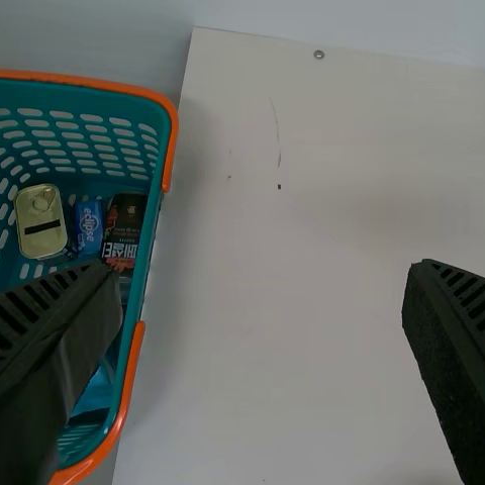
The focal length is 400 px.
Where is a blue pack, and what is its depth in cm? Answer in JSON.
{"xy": [88, 217], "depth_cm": 52.8}
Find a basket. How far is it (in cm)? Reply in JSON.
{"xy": [94, 138], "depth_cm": 48.9}
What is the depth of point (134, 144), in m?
0.493
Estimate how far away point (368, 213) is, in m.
0.461
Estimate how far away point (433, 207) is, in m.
0.475
